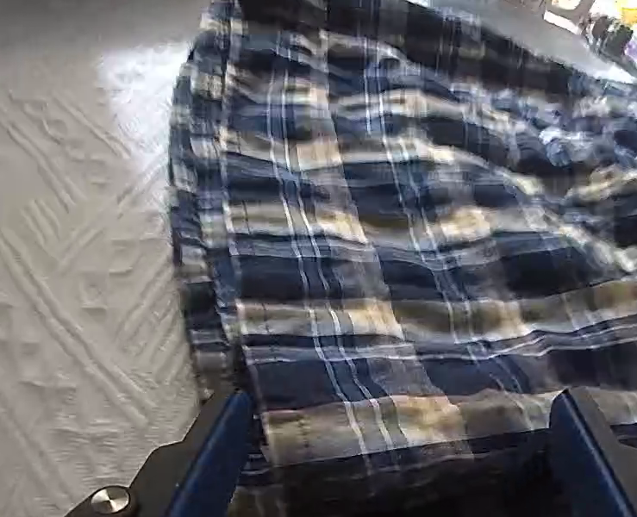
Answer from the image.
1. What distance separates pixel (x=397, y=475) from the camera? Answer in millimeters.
116mm
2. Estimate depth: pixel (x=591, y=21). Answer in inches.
19.7in
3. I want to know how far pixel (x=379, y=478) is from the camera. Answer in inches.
4.5in
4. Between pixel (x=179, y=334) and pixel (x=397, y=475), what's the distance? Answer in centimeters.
7.2cm
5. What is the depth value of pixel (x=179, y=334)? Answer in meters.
0.147m
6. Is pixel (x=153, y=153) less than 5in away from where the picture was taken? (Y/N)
N
